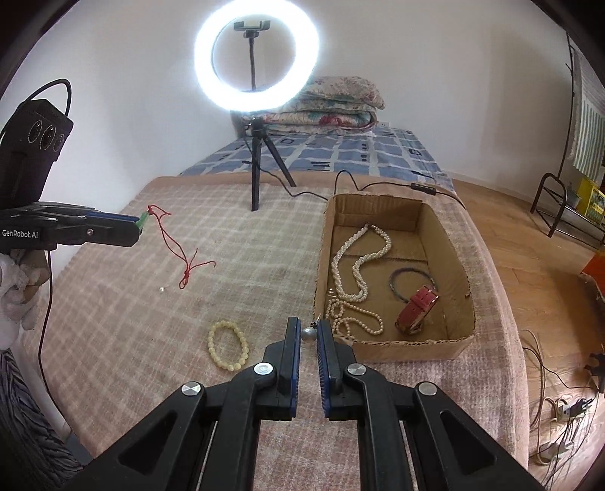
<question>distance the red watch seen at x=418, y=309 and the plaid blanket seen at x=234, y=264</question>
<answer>26.9 cm.</answer>
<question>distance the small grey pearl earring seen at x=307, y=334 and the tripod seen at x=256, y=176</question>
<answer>42.6 cm.</answer>
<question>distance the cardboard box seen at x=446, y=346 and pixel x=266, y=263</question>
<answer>26.7 cm.</answer>
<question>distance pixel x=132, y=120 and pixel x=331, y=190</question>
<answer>69.1 cm.</answer>
